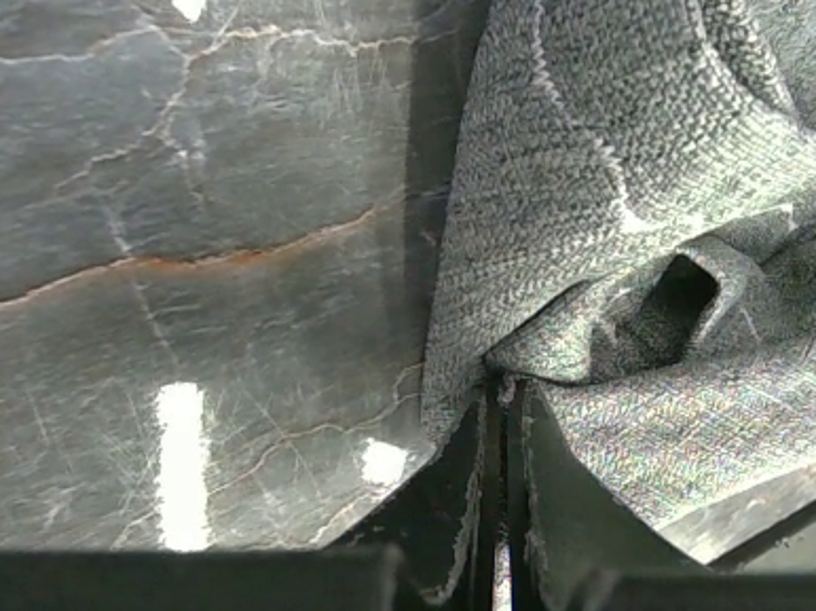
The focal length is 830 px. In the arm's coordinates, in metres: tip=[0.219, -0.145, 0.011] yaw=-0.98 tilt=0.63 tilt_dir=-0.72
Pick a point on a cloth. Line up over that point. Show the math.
Cloth: at (787, 284)
Going straight down, the gripper lands at: (481, 375)
Gap right in the picture ≈ 0.073 m
Gap up in the picture ≈ -0.007 m, ignoring height (the point only appears above the landing spot because of the viewpoint)
Picture right, in the arm's axes = (cos(yaw), sin(yaw)) = (cos(-0.98), sin(-0.98)) = (0.557, -0.830)
Picture up, in the arm's axes = (-sin(yaw), cos(yaw)) = (0.830, 0.557)
Move = gap right × picture right + gap up × picture up = 0.073 × (0.557, -0.830) + (-0.007) × (0.830, 0.557) = (0.035, -0.064) m
Goal = tip + move = (0.219, -0.145) + (0.035, -0.064) = (0.254, -0.209) m
Distance to move = √(0.035² + (-0.064)²) = 0.073 m
Lined up to begin with (within 0.02 m)? 0.073 ≥ 0.02, so no
